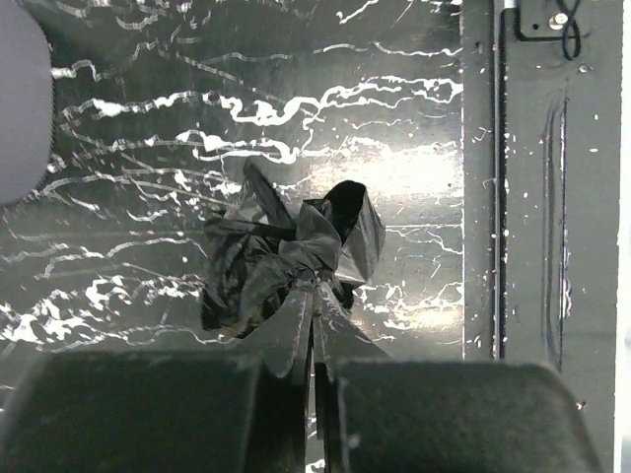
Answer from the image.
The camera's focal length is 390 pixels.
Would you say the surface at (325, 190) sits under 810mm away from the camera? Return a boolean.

True

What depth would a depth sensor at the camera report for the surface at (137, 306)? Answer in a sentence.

The camera sees the surface at (137, 306) at a depth of 400mm.

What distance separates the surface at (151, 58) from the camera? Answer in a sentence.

The surface at (151, 58) appears at a camera distance of 379mm.

